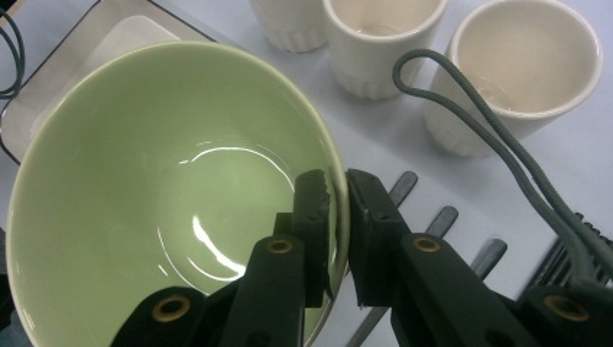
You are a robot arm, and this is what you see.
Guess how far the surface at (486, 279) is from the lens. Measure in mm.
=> 182mm
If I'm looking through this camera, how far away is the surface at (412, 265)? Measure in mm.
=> 62mm
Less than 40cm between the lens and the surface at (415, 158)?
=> yep
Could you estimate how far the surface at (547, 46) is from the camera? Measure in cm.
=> 15.5cm
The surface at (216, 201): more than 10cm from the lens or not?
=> yep
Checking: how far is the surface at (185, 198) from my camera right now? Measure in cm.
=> 17.5cm
